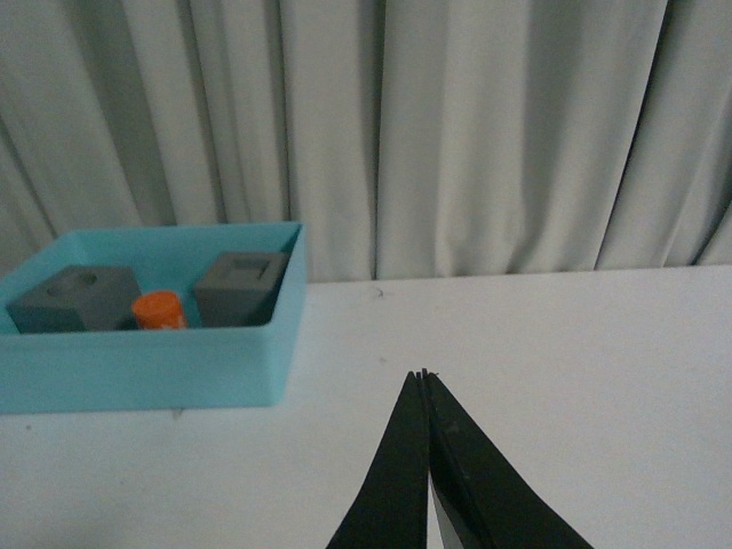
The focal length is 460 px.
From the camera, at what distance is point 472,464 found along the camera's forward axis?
2.77 inches

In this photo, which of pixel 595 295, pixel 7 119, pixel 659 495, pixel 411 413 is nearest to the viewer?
pixel 411 413

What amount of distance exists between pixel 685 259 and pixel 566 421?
0.413 m

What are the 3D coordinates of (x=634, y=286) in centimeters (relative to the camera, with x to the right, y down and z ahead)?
(37.4, 0.9, 63.3)

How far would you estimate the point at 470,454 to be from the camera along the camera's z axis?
72mm

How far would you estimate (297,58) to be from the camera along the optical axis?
486 millimetres

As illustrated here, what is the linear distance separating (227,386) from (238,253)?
0.183 meters

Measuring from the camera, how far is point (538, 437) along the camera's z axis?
0.418m

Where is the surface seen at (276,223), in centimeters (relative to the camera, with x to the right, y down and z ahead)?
(-11.5, -7.2, 58.0)

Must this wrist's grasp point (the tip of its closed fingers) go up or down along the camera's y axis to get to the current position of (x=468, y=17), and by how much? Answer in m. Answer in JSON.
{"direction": "up", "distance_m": 0.297}

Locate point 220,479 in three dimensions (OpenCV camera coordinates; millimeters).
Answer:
(-125, 171, 387)

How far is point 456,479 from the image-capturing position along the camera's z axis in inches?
2.73

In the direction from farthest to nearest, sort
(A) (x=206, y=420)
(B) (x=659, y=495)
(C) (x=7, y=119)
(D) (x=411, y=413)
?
1. (C) (x=7, y=119)
2. (A) (x=206, y=420)
3. (B) (x=659, y=495)
4. (D) (x=411, y=413)

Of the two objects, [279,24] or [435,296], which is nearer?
[279,24]

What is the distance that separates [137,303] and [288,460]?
225 mm

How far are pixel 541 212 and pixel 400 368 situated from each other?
300 millimetres

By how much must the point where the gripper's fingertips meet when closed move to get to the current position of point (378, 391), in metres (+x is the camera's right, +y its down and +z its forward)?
(0.004, 0.094, 0.374)

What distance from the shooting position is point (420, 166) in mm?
557

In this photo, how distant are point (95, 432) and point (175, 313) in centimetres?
13.3

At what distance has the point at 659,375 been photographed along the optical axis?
482 mm

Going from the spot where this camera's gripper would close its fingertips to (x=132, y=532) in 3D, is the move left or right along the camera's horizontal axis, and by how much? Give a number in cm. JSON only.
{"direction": "left", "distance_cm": 18.8}

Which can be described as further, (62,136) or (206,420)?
(62,136)

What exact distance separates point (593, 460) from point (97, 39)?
0.659 meters

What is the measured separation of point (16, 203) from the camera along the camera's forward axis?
58.1 centimetres

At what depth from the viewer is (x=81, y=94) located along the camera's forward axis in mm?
508

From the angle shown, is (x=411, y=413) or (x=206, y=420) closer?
(x=411, y=413)

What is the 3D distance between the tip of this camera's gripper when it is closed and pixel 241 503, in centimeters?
33.0
